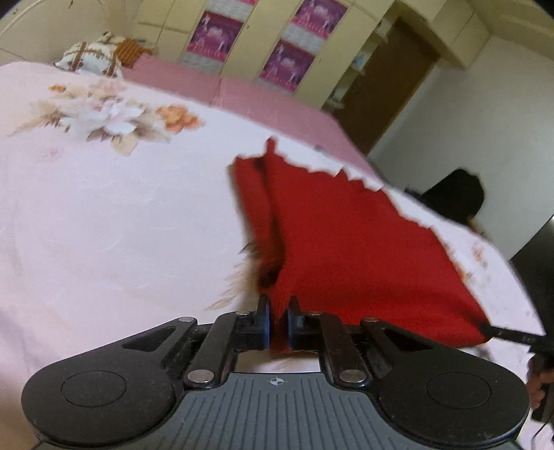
true distance the spot at x=138, y=262 to the spot at x=206, y=128: 22.0 cm
viewer distance to the spot at x=301, y=159: 37.0 cm
shallower of the spot at x=409, y=69 and the spot at x=138, y=262: The spot at x=138, y=262
3D distance between the spot at x=301, y=159 and the spot at x=409, y=69: 333.3 cm
nearer the camera, the spot at x=206, y=128 or the spot at x=130, y=323: The spot at x=130, y=323
the spot at x=179, y=29 depth: 158.2 cm
the spot at x=140, y=110 to the spot at x=179, y=29 dist: 222.9 cm
the spot at x=140, y=110 camera depth: 26.3 cm
